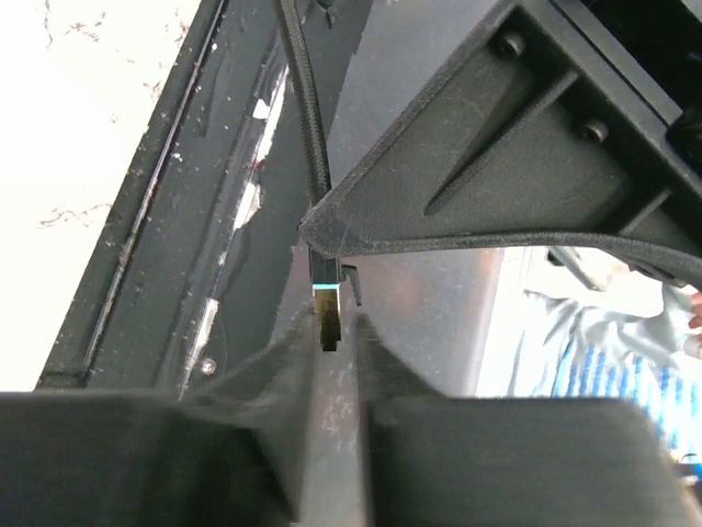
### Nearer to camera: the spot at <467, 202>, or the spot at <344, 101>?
The spot at <467, 202>.

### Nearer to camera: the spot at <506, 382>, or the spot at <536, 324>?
The spot at <506, 382>.

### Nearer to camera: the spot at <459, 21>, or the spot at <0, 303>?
The spot at <0, 303>.

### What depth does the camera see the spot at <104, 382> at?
Around 274 mm.

